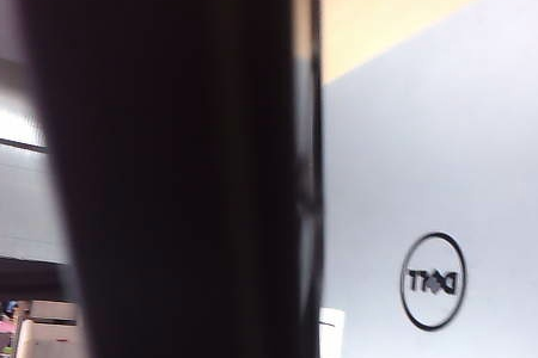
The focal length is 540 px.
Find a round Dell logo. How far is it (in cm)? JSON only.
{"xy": [434, 273], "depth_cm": 21.9}
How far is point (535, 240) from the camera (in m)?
0.178
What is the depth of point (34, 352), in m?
4.477
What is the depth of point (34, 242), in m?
4.474
